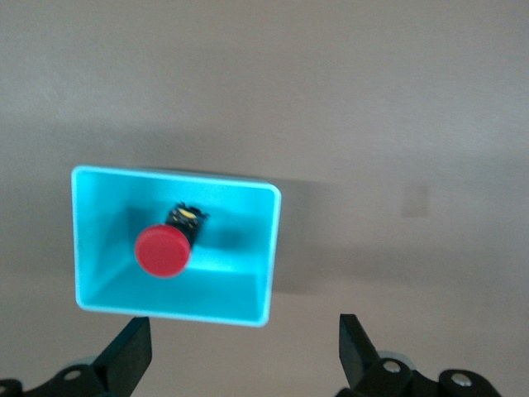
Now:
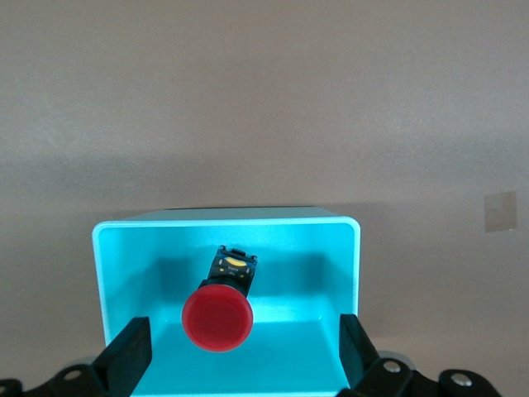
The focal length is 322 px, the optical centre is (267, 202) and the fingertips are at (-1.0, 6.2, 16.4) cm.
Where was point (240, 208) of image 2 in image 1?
[199, 172]
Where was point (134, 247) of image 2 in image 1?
[107, 193]
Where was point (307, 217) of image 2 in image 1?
[243, 181]
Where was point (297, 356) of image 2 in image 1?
[229, 297]
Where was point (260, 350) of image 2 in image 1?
[201, 289]
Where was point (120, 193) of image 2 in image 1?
[101, 148]
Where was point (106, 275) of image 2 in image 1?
[80, 209]
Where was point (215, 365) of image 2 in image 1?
[162, 295]
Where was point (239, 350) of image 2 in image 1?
[180, 282]
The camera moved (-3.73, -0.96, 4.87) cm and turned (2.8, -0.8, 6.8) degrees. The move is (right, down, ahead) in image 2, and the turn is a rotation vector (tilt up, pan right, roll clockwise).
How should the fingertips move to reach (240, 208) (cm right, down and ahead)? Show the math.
Same point in image 1: (199, 172)
Lens distortion: small
Corrected for the turn = (199, 172) rotated by (-2.8, 0.8, -6.8) degrees = (202, 196)
Disparity in x = 202 − 240 = -38 px
Pixels from centre = 202 − 267 = -65 px
Depth = (focal length × move right − pixels from centre × move ahead) ÷ disparity = (322 × (-3.73) − (-65) × 4.87) ÷ (-38) = (-1201.06 − (-316.55)) ÷ (-38) = -884.51 ÷ (-38) = 23.3 cm
Right of the camera = (x − centre x) × depth ÷ focal length = (240 − 267) × 23.3 ÷ 322 = -2.0 cm
Down from the camera = (y − centre y) × depth ÷ focal length = (208 − 202) × 23.3 ÷ 322 = 0.4 cm
From the fingertips = (right, down, depth) − fingertips = (-2.0, 0.4, 23.3) − (-1.0, 6.2, 16.4) = (-1.0, -5.8, 6.9) cm
Would the fingertips close on that exact spot? no
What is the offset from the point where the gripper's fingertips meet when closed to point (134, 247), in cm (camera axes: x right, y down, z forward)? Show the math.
Same point in image 1: (107, 193)
Lens distortion: small
Corrected for the turn = (107, 193) rotated by (-2.8, 0.8, -6.8) degrees = (113, 227)
Disparity in x = 113 − 134 = -21 px
Pixels from centre = 113 − 267 = -154 px
Depth = (focal length × move right − pixels from centre × move ahead) ÷ disparity = (322 × (-3.73) − (-154) × 4.87) ÷ (-21) = (-1201.06 − (-749.98)) ÷ (-21) = -451.08 ÷ (-21) = 21.5 cm
Right of the camera = (x − centre x) × depth ÷ focal length = (134 − 267) × 21.5 ÷ 322 = -8.9 cm
Down from the camera = (y − centre y) × depth ÷ focal length = (247 − 202) × 21.5 ÷ 322 = 3.0 cm
From the fingertips = (right, down, depth) − fingertips = (-8.9, 3.0, 21.5) − (-1.0, 6.2, 16.4) = (-7.9, -3.2, 5.1) cm
Would the fingertips close on that exact spot? no
